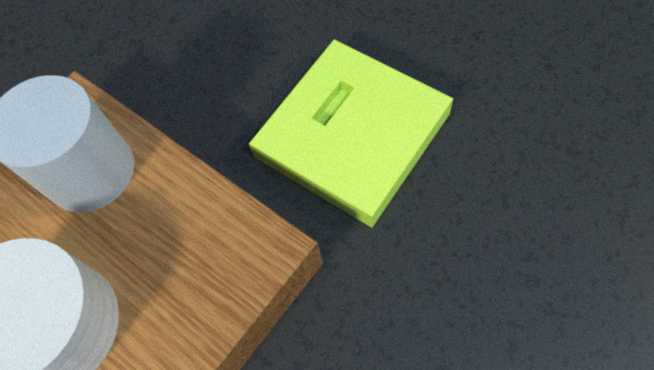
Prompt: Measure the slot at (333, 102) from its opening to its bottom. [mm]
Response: 7 millimeters

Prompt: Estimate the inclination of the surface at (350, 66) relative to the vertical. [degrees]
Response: 90°

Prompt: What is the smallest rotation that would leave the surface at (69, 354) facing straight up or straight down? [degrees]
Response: 90°

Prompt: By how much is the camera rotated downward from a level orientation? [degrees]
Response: 65°

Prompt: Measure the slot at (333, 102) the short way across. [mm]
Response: 8 millimeters

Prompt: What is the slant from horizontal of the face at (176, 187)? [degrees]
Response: 0°

